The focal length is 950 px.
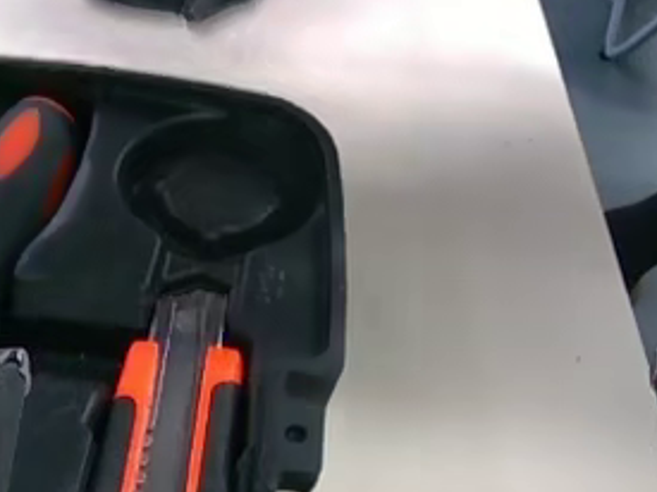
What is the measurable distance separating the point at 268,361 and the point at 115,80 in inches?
4.28

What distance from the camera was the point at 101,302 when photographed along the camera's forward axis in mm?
229

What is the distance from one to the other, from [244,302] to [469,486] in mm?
71

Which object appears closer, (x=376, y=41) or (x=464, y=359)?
(x=464, y=359)

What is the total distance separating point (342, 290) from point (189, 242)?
44 mm

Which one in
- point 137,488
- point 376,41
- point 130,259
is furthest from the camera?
point 376,41

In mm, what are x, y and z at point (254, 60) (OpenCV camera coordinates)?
(-26, -64, 338)

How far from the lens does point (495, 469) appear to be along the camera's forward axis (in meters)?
0.233

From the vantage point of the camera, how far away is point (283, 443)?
0.655 feet

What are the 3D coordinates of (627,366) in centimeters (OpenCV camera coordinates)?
(8.2, 3.4, 26.4)

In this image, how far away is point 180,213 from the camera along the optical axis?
258 millimetres

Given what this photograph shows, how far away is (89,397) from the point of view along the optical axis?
20.9cm

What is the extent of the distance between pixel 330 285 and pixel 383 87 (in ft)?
0.409

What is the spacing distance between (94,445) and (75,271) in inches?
1.94

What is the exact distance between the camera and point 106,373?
0.222 metres

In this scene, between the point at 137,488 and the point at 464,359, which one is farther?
the point at 464,359

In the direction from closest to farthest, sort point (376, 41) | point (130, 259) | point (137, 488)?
point (137, 488)
point (130, 259)
point (376, 41)

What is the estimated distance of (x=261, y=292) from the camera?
0.237m

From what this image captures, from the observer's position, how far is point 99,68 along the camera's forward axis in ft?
0.922

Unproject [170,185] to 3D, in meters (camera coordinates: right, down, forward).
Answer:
(-0.044, -0.017, 0.265)

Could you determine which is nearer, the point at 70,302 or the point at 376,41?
the point at 70,302

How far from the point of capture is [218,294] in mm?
238

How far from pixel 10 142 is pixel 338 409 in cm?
11.5
